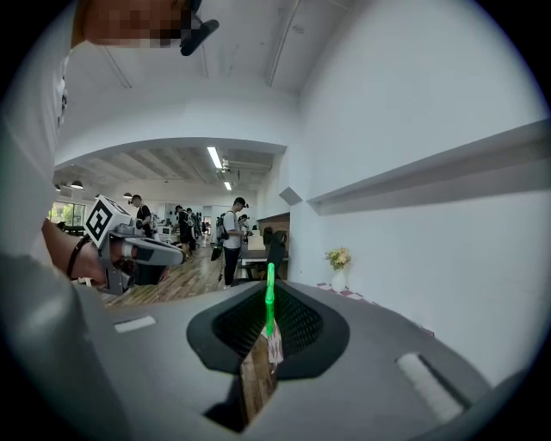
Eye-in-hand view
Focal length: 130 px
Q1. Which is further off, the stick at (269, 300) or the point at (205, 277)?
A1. That would be the point at (205, 277).

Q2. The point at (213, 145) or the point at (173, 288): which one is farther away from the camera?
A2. The point at (173, 288) sits farther back.

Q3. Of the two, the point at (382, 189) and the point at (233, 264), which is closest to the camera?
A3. Pretty sure it's the point at (382, 189).

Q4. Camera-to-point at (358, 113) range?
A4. Maybe 0.581 m.

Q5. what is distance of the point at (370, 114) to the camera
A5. 0.500 m from the camera.

